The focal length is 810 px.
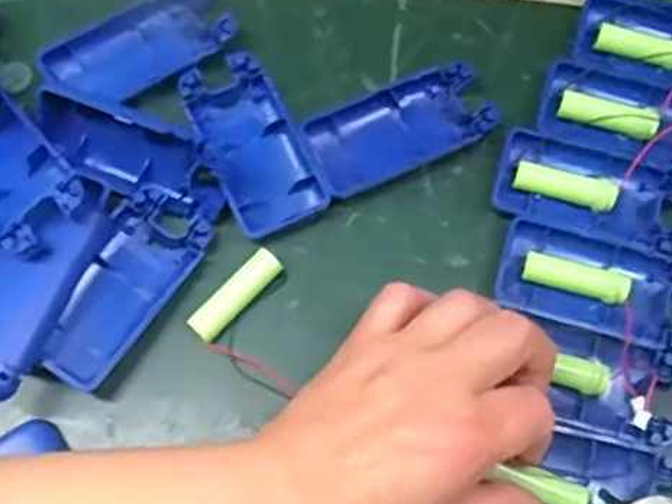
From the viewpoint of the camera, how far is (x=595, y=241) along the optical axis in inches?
15.34

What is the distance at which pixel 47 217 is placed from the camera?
0.361 meters

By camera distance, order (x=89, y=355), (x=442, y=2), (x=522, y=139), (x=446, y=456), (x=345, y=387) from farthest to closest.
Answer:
(x=442, y=2)
(x=522, y=139)
(x=89, y=355)
(x=345, y=387)
(x=446, y=456)

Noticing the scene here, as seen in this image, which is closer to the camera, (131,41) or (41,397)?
(41,397)

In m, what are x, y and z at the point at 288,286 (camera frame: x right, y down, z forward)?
(-0.023, 0.016, 0.390)

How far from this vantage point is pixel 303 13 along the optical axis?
1.436ft

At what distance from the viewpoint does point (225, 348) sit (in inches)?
14.84

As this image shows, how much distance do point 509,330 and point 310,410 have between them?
0.270 ft

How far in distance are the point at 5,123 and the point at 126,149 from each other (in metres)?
0.057

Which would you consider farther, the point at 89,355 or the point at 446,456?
the point at 89,355

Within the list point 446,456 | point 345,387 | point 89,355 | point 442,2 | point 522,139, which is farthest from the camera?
point 442,2

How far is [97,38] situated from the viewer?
42.2 cm

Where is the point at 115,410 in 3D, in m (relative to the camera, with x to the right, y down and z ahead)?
(-0.100, 0.072, 0.368)

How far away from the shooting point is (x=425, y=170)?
1.348ft

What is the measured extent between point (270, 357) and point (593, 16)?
0.809 ft

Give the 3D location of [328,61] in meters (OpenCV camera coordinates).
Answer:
(-0.004, -0.101, 0.431)

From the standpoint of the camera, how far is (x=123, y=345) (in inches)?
14.12

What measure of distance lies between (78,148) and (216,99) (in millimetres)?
72

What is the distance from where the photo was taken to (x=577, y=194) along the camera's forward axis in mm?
396

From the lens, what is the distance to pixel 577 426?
0.359 meters

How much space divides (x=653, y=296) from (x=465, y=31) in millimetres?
173

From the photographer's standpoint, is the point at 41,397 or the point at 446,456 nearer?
the point at 446,456
